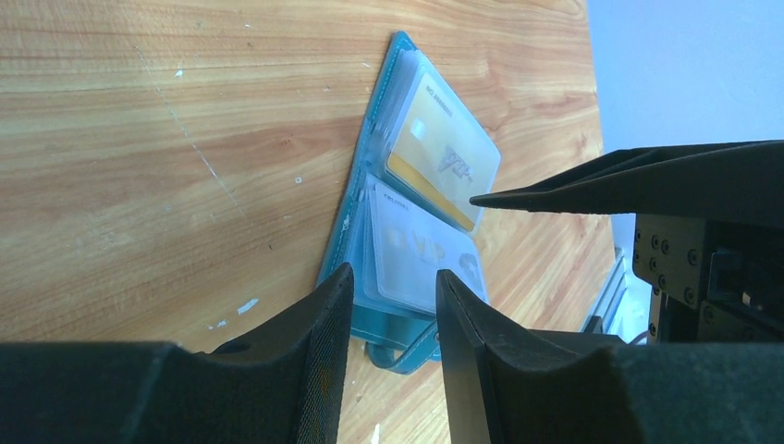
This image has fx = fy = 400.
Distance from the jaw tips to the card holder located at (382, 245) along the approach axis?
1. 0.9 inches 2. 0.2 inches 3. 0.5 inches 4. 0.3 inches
1
